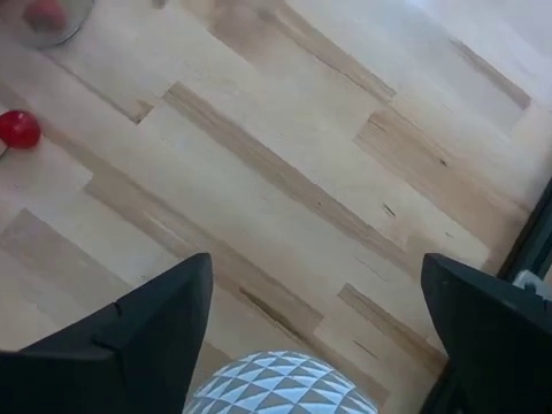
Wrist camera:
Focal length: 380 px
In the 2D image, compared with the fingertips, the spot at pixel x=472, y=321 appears lower.
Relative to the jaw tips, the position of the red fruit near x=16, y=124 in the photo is higher.
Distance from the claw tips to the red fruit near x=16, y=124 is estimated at 0.228 metres.
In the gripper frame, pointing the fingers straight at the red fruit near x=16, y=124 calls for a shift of 0.182 metres to the left and 0.022 metres up.
